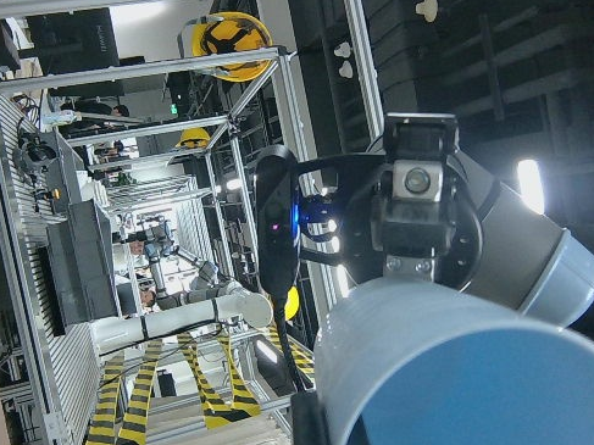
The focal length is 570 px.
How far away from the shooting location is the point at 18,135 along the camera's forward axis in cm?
192.8

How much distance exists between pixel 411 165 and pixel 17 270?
171.4 cm

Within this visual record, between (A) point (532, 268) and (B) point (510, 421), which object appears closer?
(B) point (510, 421)

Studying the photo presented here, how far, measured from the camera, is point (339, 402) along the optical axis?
0.134m

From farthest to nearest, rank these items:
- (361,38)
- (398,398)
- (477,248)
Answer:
(361,38)
(477,248)
(398,398)

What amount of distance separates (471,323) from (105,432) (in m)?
2.050

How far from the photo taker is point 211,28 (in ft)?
6.304

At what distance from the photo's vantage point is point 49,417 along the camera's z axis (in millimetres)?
1719

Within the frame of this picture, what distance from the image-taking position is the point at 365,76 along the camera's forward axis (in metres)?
1.382

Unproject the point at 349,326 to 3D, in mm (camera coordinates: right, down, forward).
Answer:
(16, 32, 177)

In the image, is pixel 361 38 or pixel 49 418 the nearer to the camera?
pixel 361 38

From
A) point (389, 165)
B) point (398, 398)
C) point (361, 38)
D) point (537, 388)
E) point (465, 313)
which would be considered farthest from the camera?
point (361, 38)

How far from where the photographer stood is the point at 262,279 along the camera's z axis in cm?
33.6

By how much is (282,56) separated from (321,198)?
5.770ft

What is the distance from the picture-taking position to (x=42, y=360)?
1700 mm

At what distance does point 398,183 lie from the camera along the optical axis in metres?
0.208

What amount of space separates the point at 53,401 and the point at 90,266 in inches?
17.49

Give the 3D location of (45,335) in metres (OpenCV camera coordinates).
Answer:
(-0.790, 0.357, 1.754)

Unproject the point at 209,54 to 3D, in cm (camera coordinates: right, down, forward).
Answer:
(-30.4, -58.2, 194.8)

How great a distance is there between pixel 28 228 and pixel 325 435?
6.083ft

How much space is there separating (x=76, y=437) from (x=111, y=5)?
4.514ft

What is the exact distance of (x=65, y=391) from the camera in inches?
73.29

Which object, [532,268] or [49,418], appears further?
[49,418]
